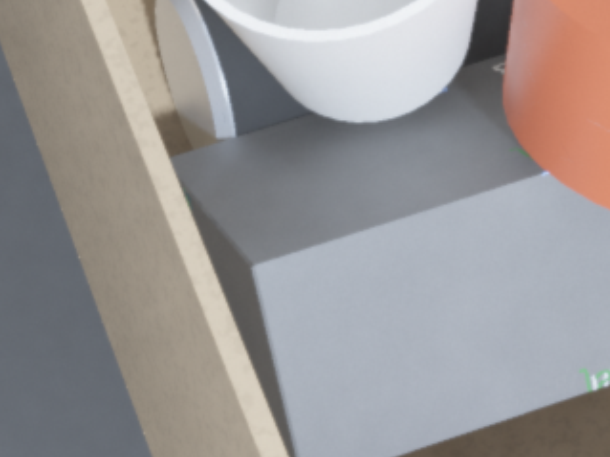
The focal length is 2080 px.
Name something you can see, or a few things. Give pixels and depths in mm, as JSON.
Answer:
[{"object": "box", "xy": [456, 278], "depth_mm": 558}]

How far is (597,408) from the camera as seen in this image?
2.144 ft

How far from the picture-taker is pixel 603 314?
0.575 metres

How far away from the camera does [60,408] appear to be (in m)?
0.642

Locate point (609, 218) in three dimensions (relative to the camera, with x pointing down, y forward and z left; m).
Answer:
(-0.003, 0.567, -0.081)

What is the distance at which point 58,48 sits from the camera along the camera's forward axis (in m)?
0.571

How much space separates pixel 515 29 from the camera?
0.560 metres

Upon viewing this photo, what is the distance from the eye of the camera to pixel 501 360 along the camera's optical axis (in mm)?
570

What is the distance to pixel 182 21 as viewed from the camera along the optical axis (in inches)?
24.83

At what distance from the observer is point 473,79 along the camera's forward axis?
63.4 centimetres
